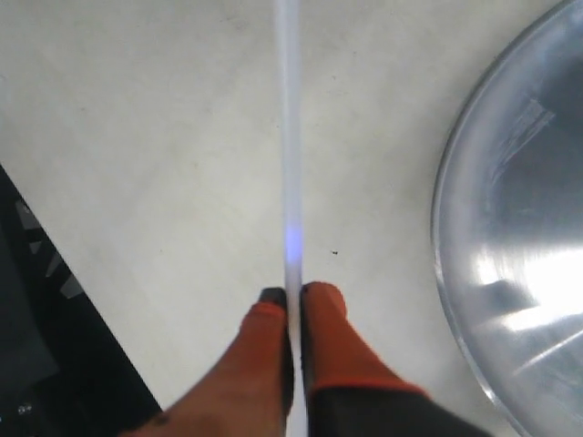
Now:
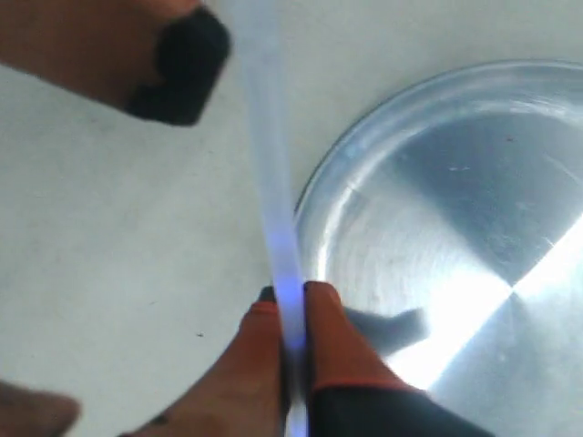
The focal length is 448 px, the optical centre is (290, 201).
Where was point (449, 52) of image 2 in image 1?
out of view
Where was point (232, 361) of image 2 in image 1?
on the gripper
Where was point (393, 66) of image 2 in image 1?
out of view
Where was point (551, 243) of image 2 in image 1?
out of view
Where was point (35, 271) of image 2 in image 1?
[176, 180]
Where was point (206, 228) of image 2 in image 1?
[347, 148]
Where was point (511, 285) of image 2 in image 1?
out of view
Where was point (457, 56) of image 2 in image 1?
out of view
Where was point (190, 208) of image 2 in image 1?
[331, 125]
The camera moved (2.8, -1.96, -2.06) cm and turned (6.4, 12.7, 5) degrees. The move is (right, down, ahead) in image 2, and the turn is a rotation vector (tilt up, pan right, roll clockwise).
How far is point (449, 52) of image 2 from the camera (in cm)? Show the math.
Match in image 1: out of view, so can't triangulate
Depth ≈ 28.9 cm
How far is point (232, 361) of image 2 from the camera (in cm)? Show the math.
Match in image 1: it moves with the camera, so can't triangulate
Depth ≈ 8.0 cm
